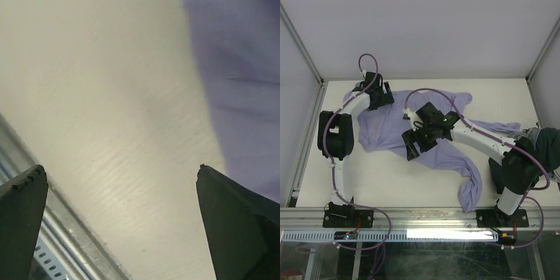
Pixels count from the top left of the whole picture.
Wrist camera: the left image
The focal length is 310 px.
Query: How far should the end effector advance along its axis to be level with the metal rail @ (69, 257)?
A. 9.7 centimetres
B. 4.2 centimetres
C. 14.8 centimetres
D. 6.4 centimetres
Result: B.
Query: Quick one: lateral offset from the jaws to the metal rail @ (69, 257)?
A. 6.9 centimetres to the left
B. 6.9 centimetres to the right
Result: A.
